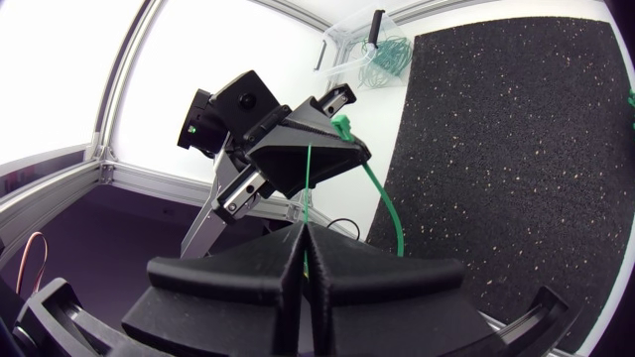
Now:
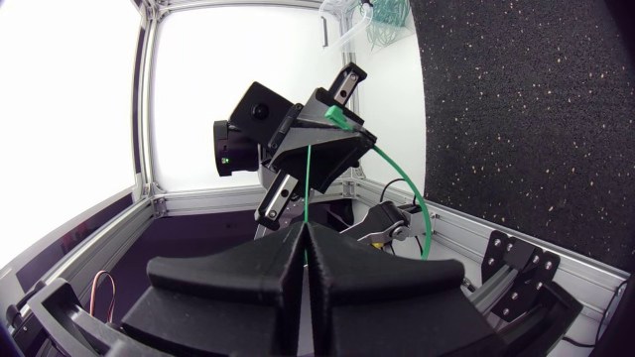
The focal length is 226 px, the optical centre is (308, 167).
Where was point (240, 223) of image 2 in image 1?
[177, 212]
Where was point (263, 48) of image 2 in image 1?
[257, 50]
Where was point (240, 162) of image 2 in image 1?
moved
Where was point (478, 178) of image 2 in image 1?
[424, 238]
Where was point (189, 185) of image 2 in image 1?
[140, 162]
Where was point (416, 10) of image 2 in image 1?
[415, 65]
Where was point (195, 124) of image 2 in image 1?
[166, 103]
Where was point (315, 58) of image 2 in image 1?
[302, 77]
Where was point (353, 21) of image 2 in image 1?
[351, 54]
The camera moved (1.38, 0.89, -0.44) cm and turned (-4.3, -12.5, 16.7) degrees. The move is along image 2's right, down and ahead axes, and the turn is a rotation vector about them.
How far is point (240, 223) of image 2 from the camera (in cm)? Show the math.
Same point in image 1: (177, 212)
Lens distortion: too large to triangulate
Depth by eye ≈ 260.2 cm
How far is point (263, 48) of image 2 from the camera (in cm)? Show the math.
Same point in image 1: (257, 50)
Lens distortion: too large to triangulate
Depth by eye ≈ 71.6 cm
